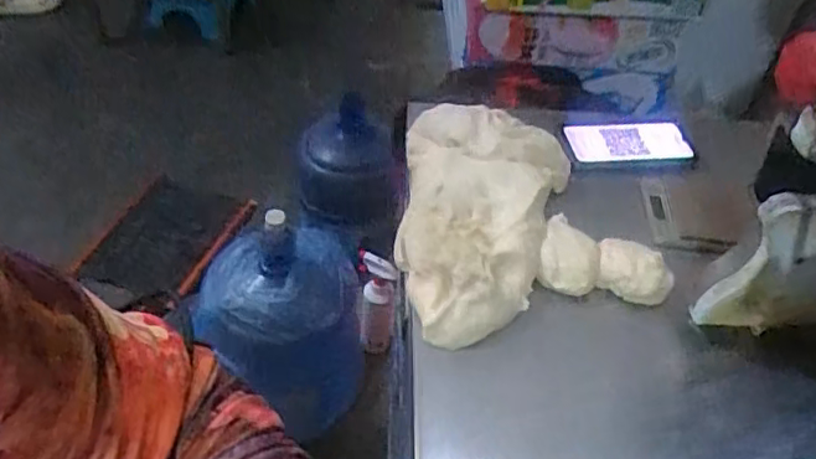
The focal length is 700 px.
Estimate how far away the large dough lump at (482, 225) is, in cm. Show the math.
Endpoints: (456, 103), (456, 349)
Real size ≈ 26.4 cm
Apparent size = 349 − 103 = 246 px
Distance from the camera = focal length × real size ÷ apparent size = 700 × 26.4 ÷ 246 = 75.1 cm
